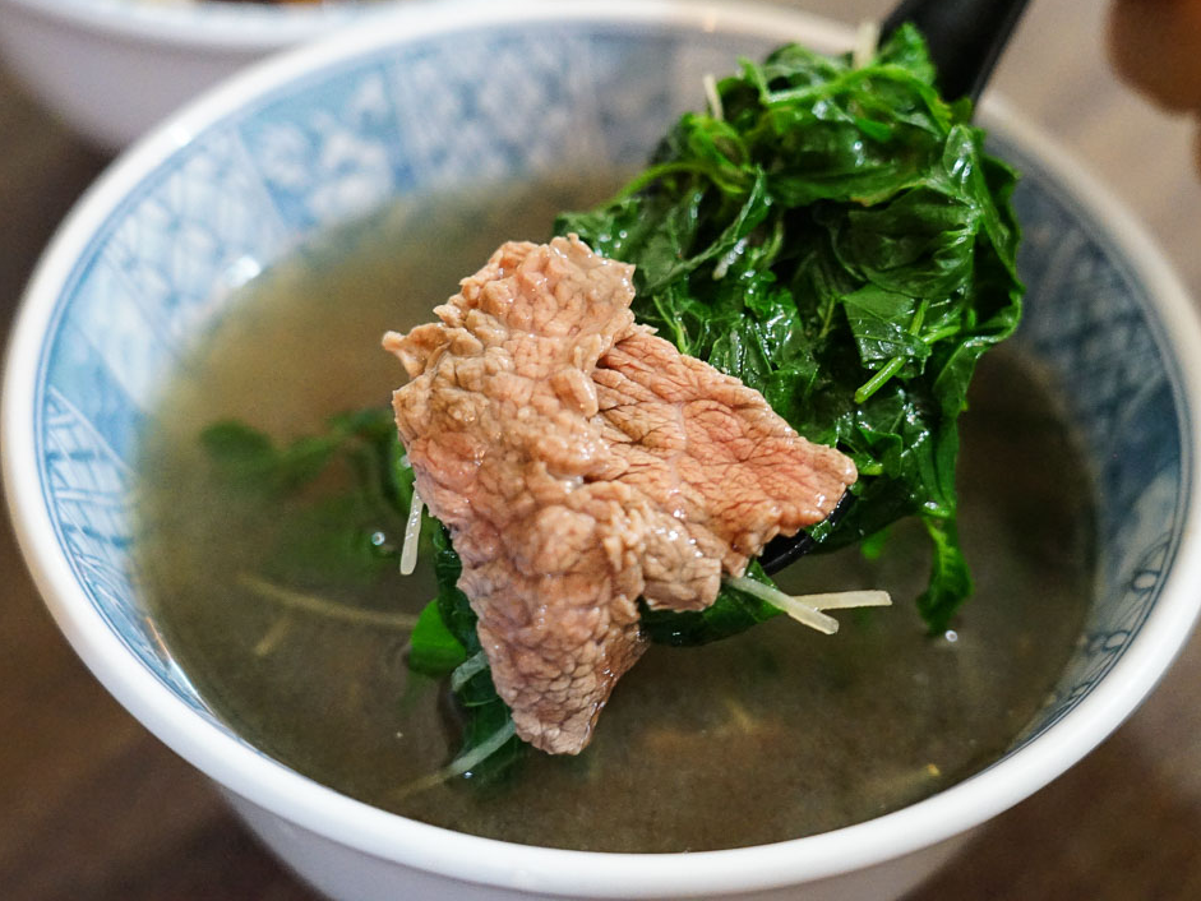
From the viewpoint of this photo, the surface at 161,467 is 23cm away.
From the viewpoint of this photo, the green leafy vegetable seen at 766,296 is 20cm away.
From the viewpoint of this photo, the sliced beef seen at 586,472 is 18cm away.
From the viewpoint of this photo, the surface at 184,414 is 23cm away.
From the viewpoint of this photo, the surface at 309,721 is 21cm away.
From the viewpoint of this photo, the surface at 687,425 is 19cm away.
